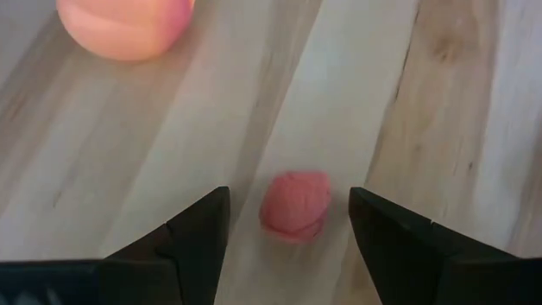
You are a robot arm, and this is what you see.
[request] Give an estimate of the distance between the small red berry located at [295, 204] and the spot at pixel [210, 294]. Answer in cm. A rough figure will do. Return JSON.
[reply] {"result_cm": 4}
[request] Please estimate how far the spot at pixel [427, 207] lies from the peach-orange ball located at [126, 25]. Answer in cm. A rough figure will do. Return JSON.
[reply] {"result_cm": 14}
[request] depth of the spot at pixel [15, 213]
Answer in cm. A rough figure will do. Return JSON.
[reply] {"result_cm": 11}
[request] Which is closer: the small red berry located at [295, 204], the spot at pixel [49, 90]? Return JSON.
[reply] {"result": "small red berry located at [295, 204]"}
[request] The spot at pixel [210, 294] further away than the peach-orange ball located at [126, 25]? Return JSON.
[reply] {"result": false}
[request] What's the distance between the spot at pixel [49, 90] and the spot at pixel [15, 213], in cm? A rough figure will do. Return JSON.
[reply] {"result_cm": 6}
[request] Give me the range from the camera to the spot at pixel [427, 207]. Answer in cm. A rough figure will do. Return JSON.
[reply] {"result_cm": 11}
